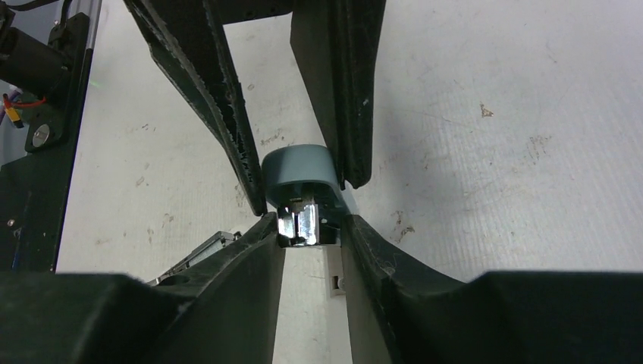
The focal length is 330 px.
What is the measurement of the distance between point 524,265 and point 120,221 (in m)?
0.338

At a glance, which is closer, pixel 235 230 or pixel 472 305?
pixel 472 305

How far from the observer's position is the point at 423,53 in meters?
0.249

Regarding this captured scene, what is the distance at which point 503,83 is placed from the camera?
8.65 inches

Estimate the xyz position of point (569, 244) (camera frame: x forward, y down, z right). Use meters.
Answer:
(0.181, 0.035, 0.139)

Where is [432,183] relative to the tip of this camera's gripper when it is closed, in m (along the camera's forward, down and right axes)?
(0.069, -0.017, 0.078)

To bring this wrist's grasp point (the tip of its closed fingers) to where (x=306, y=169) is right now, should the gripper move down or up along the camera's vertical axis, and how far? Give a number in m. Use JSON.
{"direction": "up", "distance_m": 0.022}

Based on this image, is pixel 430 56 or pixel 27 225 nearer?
pixel 430 56

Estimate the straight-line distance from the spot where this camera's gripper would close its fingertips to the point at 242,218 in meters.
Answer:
0.132

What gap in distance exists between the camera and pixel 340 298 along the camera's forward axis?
0.219 m

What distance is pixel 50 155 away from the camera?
396 mm

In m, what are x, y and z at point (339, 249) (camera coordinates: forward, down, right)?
(0.229, 0.048, 0.014)

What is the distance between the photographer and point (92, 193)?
34.8 centimetres

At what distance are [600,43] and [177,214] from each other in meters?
0.338

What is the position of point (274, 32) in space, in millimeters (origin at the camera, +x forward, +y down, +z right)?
(315, -143, -43)

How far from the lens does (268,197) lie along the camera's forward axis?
0.372ft

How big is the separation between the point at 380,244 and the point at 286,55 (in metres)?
0.243

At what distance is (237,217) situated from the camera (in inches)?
10.59

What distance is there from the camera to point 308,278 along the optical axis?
0.759ft

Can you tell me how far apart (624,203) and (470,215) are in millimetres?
78

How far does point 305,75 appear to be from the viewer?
125mm

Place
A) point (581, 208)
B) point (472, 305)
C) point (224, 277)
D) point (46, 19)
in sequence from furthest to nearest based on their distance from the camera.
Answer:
point (46, 19) > point (581, 208) > point (224, 277) > point (472, 305)

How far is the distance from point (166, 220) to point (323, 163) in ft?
0.772

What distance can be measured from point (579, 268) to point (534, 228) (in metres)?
0.029

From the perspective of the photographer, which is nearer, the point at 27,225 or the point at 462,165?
the point at 462,165

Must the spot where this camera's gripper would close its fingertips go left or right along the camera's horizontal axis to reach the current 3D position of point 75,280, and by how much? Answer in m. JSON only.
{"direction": "left", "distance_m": 0.022}

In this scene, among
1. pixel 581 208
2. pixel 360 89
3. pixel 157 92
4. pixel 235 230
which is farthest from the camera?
pixel 157 92
